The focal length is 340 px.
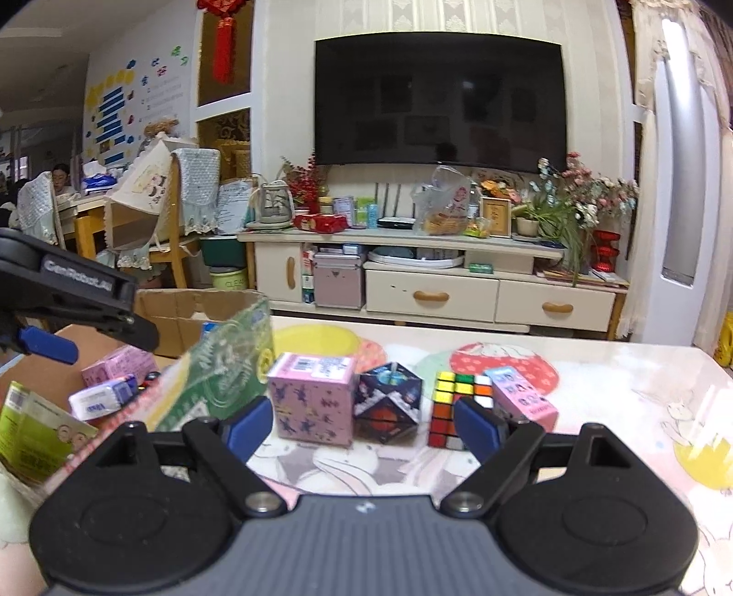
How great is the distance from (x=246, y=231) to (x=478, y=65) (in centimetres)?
130.1

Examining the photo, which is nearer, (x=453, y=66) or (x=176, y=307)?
(x=176, y=307)

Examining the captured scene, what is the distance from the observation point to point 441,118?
1.280 metres

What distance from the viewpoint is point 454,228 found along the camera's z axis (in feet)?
4.207

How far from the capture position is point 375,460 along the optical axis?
0.874 ft

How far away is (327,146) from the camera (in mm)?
1448

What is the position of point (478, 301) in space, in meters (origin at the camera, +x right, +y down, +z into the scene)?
(0.434, -0.076, 1.266)

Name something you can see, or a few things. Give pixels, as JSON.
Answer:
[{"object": "yellow-green carton", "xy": [32, 429]}]

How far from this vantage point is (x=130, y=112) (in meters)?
1.597

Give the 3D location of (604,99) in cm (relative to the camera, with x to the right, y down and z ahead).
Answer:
(111.0, -103.8, 104.2)

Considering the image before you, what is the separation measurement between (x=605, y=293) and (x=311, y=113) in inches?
60.57

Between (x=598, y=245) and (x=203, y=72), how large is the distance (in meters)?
2.249

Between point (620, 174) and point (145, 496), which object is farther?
point (620, 174)

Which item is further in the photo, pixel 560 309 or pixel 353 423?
pixel 560 309

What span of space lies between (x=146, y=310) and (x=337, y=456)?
317 mm

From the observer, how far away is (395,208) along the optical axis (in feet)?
4.989

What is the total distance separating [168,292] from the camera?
36.7cm

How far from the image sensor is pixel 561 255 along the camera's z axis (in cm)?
114.5
